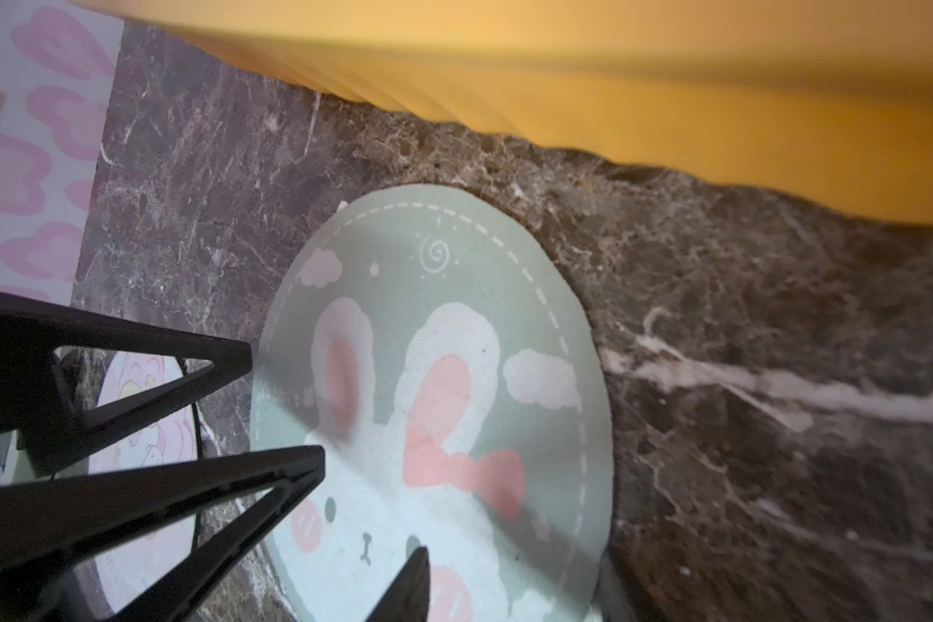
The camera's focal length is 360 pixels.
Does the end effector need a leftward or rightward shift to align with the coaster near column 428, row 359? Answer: Left.
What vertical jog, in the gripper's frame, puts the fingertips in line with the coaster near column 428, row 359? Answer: Up: 1.7 centimeters.
